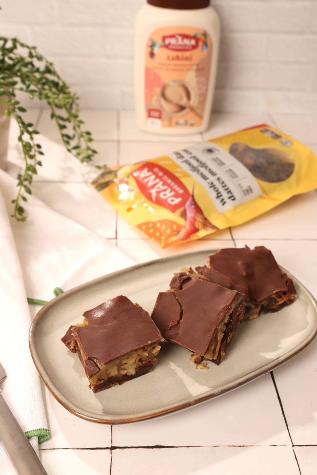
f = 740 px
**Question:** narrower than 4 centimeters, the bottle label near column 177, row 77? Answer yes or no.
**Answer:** no

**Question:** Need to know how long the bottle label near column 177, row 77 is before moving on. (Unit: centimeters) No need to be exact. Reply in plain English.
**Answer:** I make the bottle label near column 177, row 77 about 10 centimeters.

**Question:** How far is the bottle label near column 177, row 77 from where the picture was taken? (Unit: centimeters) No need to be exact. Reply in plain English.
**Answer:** It's roughly 72 centimeters from the lens.

